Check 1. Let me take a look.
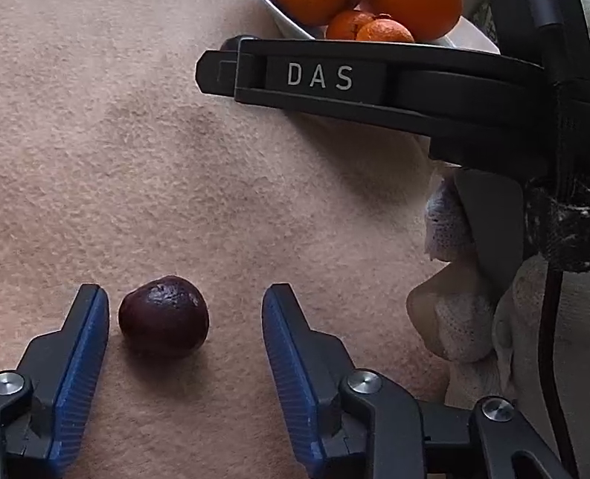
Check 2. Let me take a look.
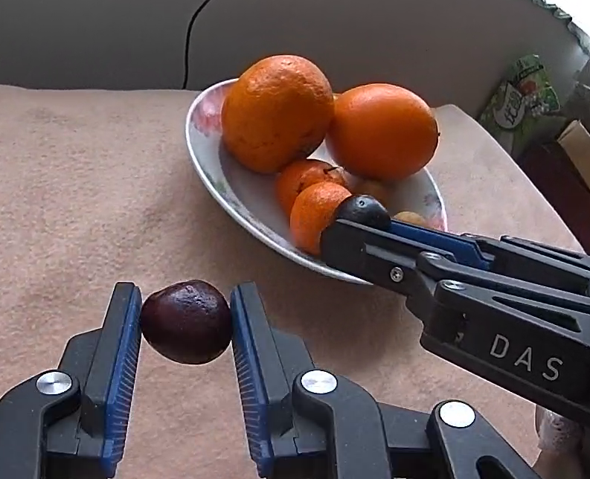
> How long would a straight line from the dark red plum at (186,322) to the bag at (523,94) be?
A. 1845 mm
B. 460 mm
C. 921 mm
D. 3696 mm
C
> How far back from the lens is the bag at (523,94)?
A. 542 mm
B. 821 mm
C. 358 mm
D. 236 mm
B
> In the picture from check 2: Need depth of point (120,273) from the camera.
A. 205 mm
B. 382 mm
A
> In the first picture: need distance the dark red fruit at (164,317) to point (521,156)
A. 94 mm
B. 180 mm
A
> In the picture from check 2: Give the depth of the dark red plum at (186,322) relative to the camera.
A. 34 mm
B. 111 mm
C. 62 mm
B
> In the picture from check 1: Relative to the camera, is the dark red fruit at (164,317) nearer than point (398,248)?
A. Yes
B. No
A
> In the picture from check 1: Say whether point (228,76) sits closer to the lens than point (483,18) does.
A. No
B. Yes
B
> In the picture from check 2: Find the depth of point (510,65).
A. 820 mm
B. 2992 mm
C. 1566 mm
A
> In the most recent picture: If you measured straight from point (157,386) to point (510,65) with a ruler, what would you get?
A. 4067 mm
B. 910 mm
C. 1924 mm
B
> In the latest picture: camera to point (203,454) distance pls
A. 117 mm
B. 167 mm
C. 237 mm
B
